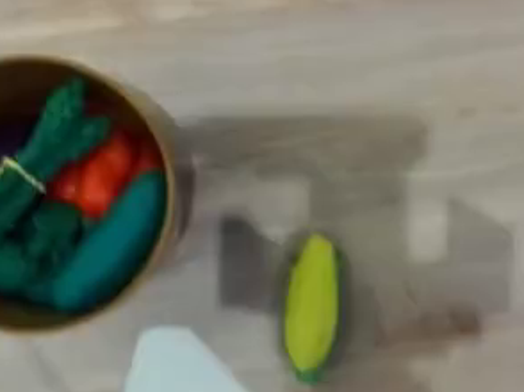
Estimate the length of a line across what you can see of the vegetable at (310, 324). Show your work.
True size ≈ 9.6 cm
Edge pixels: (307, 381), (317, 232)
Size in pixels = √((317 - 307)² + (381 - 232)²) = 149 px
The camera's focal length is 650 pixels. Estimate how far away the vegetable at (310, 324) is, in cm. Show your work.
Depth = focal length × true size / size in pixels = 650 × 9.6 / 149 = 41.9 cm
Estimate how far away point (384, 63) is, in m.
0.438
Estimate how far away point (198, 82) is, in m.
0.432
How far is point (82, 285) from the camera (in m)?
0.341
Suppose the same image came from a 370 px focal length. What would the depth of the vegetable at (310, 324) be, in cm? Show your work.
Depth = focal length × true size / size in pixels = 370 × 9.6 / 149 = 23.8 cm
